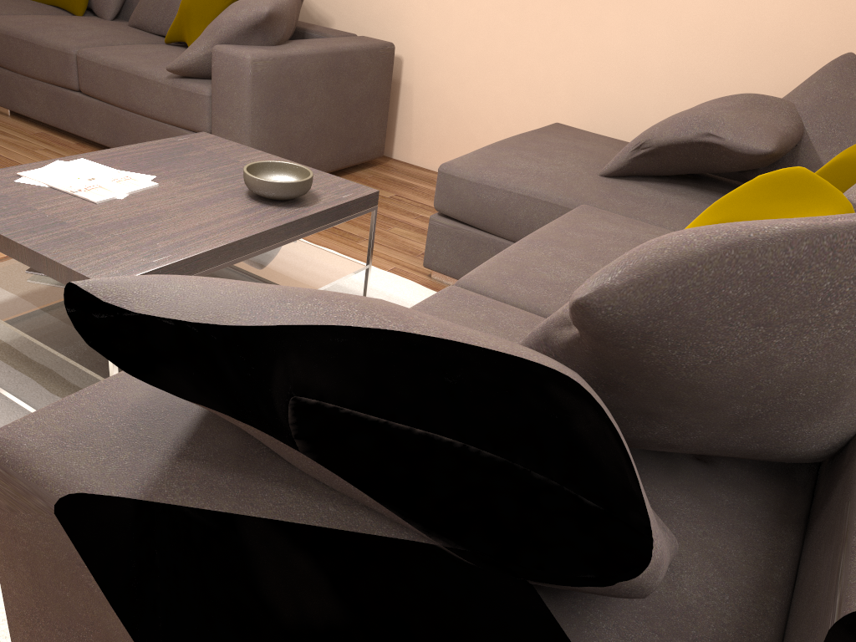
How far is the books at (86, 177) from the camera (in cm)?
231.5
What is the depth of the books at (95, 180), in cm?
229.8
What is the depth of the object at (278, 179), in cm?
239.2
